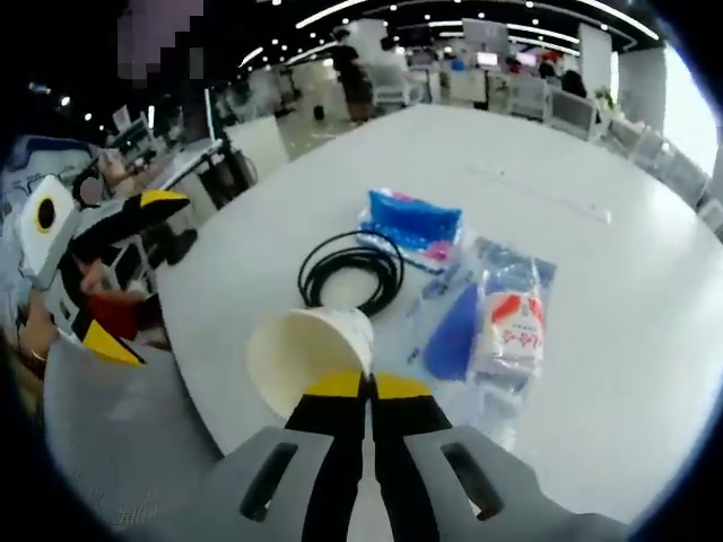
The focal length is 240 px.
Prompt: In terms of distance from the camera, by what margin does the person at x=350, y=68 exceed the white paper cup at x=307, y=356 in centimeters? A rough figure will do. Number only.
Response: 225

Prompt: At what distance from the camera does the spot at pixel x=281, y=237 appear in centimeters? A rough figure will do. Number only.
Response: 36

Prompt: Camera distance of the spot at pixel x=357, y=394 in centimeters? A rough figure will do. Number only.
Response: 9

